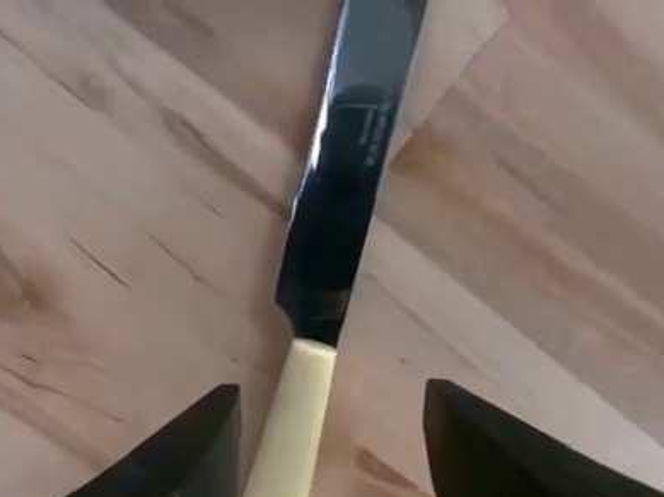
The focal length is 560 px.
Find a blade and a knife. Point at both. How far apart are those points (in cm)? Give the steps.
Blade: at (323, 205), depth ≈ 11.2 cm
Knife: at (379, 24), depth ≈ 10.1 cm
Gap across the image ≈ 3.3 cm
Depth gap = 11.2 - 10.1 = 1.1 cm
Distance = √(gap across the image² + depth gap²) = √(3.3² + 1.1²) = 3.5 cm
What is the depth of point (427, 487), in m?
0.133
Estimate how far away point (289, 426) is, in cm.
12.4
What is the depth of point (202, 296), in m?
0.124
